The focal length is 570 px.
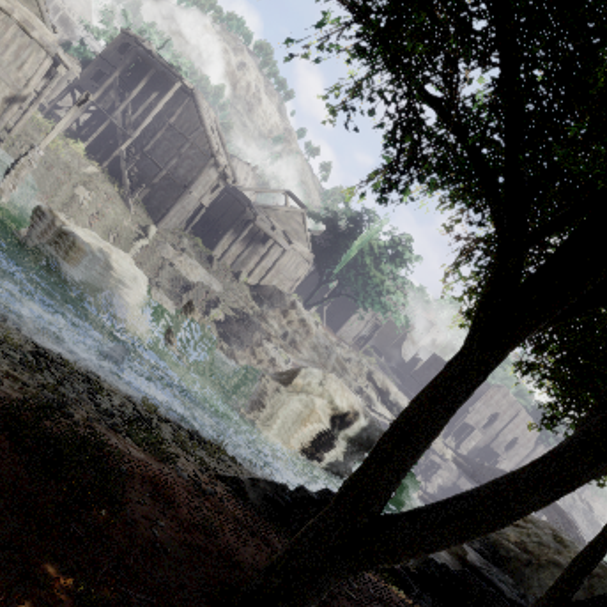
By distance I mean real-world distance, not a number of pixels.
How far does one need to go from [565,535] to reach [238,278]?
28.8 m

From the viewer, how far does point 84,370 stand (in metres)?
11.0

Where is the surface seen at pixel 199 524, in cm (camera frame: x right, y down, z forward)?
(-122, 250, 648)

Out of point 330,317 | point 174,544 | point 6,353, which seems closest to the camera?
point 174,544

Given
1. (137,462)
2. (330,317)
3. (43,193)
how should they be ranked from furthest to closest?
(330,317), (43,193), (137,462)

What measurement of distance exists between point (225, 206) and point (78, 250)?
103 feet

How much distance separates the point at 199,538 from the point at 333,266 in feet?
173

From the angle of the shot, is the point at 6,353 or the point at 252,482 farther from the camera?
the point at 252,482

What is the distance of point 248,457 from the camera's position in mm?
15404

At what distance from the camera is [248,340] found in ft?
128

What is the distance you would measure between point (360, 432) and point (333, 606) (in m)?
20.1

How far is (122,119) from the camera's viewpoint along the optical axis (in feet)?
133

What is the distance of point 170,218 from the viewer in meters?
39.9

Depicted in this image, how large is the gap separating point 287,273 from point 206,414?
37054mm

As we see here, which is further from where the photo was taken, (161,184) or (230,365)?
(161,184)

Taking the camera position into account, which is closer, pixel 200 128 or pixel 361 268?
pixel 200 128

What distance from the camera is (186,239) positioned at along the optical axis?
41.3 metres

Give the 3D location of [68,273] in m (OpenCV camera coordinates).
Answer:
(-8.46, -1.07, 19.18)

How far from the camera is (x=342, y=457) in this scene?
28.8 meters

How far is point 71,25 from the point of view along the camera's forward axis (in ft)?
236

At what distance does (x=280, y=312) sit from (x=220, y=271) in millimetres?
5727

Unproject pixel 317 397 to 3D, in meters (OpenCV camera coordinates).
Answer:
(0.44, 4.02, 25.41)

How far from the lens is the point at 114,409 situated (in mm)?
9237
